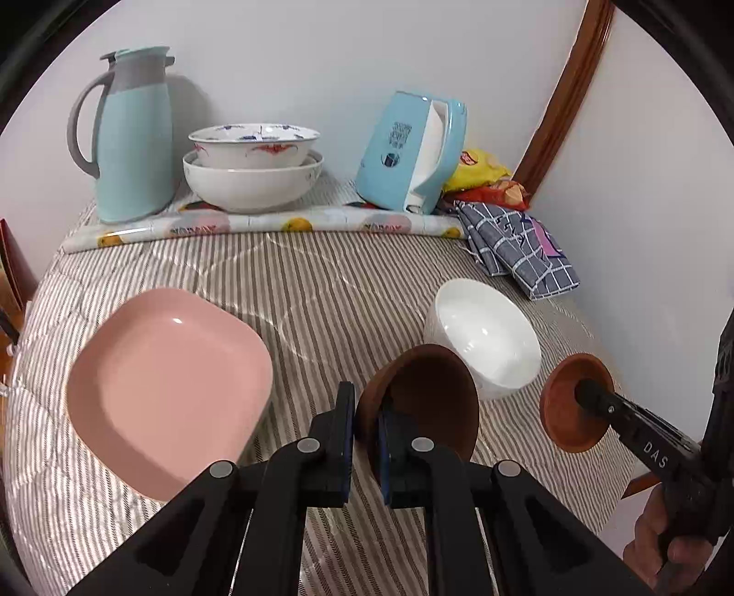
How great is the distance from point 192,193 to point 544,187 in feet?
2.630

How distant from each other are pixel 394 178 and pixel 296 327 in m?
0.275

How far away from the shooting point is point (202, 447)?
14.9 cm

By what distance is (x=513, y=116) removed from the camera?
47.1 cm

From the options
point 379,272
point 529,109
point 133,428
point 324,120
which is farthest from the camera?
point 529,109

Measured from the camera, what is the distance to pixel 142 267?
23.3cm

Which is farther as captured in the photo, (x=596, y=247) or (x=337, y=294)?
(x=596, y=247)

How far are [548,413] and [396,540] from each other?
5.47 inches

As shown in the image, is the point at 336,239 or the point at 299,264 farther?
the point at 336,239

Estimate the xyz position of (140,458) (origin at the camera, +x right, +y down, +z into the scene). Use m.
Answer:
(-0.144, 0.091, 0.123)

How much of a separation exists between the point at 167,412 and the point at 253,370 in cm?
7.3

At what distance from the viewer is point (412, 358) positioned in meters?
0.117

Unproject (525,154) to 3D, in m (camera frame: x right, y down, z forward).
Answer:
(0.438, -0.443, 0.570)

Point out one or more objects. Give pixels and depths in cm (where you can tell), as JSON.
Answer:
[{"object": "pink plate", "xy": [170, 381], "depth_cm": 16.8}, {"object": "blue thermos jug", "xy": [133, 133]}, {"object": "white bowl", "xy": [486, 339], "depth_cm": 27.6}, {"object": "rolled mat", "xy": [257, 225], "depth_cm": 30.2}, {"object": "checked cloth", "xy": [519, 248], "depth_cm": 40.2}, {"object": "blue kettle", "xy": [413, 151], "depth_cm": 34.9}]

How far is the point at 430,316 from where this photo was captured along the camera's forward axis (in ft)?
0.759

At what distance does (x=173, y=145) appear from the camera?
1.015ft

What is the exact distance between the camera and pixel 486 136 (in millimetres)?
506

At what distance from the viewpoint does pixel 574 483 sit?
207 millimetres
